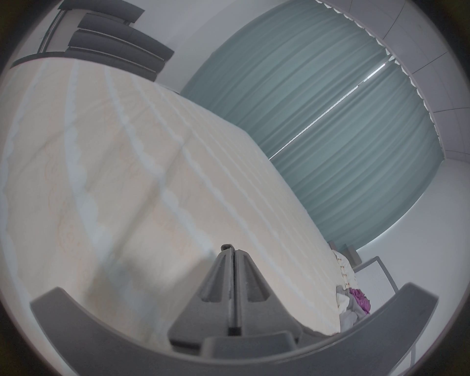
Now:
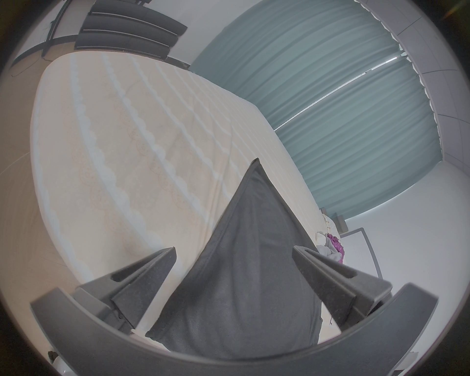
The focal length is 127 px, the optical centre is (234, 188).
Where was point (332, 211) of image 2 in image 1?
[341, 243]
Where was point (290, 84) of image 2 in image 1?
[283, 106]
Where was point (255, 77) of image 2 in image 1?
[245, 101]
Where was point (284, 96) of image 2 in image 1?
[278, 119]
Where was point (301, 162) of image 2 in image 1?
[303, 193]
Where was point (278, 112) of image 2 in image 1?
[272, 138]
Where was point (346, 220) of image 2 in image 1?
[357, 251]
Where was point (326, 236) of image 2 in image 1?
[349, 295]
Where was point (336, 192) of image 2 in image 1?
[345, 221]
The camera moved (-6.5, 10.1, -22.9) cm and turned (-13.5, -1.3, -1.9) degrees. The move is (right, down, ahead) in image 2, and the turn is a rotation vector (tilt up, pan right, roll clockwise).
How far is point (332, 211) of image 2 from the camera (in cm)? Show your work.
Same point in image 1: (341, 243)
Lens distortion: too large to triangulate
Depth by eye ~ 162.1 cm
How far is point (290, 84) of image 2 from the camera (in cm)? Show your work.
Same point in image 1: (283, 106)
Lens distortion: too large to triangulate
Depth by eye ~ 116.2 cm
